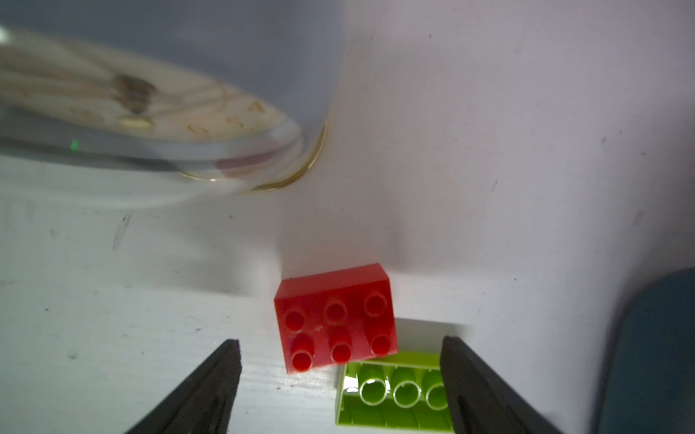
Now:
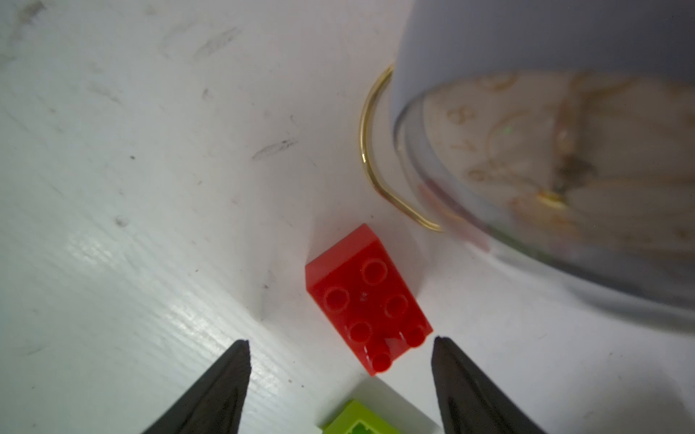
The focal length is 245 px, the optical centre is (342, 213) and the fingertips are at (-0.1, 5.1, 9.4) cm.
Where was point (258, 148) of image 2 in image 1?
[112, 238]
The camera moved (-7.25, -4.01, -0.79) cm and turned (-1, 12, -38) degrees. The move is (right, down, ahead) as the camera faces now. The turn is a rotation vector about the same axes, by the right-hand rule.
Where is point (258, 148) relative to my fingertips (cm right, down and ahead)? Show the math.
Same point in image 1: (112, 238)
Lens distortion: small
Corrected for the turn = (112, 238) rotated by (1, -12, 38) degrees = (40, 34)
Shift in x = 40 − 258 = -218 px
Pixels from centre = 40 − 342 = -302 px
Depth = (focal length × move right − pixels from centre × move ahead) / shift = (245 × (-7.25) − (-302) × (-0.79)) / (-218) = (-1776.25 − 238.58) / (-218) = -2014.83 / (-218) = 9.2 cm
Right of the camera ≈ -3.2 cm
Down from the camera ≈ -2.3 cm
Offset = (right, down, depth) − fingertips = (-3.2, -2.3, 9.2) − (-0.1, 5.1, 9.4) = (-3.1, -7.4, -0.2) cm
Between the fingers? no
